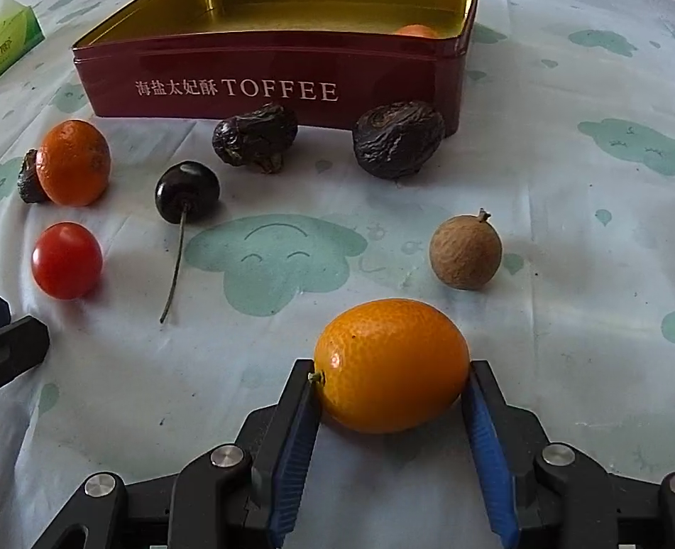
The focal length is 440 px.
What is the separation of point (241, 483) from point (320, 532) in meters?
0.044

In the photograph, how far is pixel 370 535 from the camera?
0.338 ft

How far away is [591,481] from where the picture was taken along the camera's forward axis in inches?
2.47

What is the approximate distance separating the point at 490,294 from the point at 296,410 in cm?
8.1

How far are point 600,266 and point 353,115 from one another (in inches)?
5.03

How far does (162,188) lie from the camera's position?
16.5 centimetres

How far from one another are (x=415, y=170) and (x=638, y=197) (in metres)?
0.106

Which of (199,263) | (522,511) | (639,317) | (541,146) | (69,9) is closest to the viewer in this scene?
(522,511)

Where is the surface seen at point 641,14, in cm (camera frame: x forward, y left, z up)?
(30.8, -30.4, 27.0)

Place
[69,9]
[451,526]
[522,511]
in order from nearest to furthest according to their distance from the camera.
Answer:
[522,511] < [451,526] < [69,9]

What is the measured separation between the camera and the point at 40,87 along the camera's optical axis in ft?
0.984

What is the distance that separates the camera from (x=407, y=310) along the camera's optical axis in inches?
4.34

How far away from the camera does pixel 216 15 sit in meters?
0.325

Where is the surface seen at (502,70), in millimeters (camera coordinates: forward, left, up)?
(231, -97, 124)

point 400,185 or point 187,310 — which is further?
point 400,185

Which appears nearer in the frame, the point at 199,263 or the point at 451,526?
the point at 451,526

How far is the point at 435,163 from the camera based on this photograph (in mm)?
183

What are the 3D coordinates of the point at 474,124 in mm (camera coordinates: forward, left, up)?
(199, -66, 74)

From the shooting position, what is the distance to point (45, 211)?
195mm

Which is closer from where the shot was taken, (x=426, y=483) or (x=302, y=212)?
(x=426, y=483)

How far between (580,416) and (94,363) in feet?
0.546

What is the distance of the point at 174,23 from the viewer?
0.991ft

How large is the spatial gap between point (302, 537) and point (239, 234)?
11.3cm
